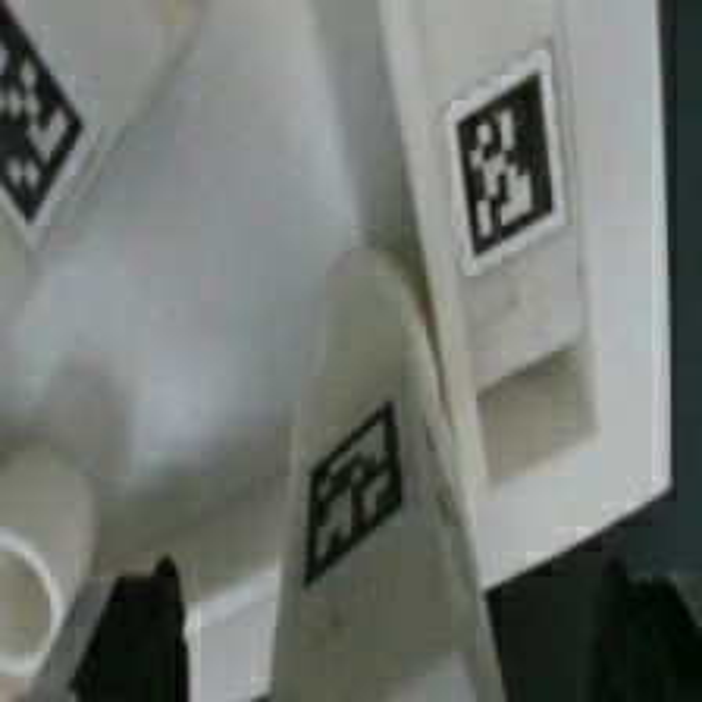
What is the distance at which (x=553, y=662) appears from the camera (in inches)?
7.88

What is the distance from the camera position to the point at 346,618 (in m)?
0.08

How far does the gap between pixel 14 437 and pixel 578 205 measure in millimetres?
174

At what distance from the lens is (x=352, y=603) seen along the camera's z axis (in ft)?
0.26

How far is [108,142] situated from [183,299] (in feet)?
0.15

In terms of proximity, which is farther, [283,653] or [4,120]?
[4,120]

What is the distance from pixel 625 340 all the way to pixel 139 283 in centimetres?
13.9

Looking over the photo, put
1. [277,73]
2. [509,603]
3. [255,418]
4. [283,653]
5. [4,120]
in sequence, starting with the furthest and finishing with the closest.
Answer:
[509,603], [255,418], [277,73], [4,120], [283,653]

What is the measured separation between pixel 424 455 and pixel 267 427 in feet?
0.28

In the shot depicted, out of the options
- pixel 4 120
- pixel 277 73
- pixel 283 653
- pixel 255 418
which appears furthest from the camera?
pixel 255 418

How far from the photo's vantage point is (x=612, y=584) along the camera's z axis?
7.8 cm

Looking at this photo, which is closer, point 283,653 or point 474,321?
point 283,653

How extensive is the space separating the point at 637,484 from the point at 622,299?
0.118 feet

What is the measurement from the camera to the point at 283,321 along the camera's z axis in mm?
156

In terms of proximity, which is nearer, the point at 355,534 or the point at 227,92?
the point at 355,534

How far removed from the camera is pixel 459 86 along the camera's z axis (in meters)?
0.11

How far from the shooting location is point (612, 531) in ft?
0.60

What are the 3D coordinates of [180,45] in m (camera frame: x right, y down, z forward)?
(-0.043, -0.041, 0.121)

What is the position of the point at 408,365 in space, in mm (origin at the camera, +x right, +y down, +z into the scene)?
(12, 2, 107)

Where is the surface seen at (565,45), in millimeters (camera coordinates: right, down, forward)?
(48, -38, 113)

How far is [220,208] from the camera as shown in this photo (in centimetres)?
14.6

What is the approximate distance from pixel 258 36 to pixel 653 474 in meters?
0.13

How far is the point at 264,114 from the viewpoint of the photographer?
14.0 cm
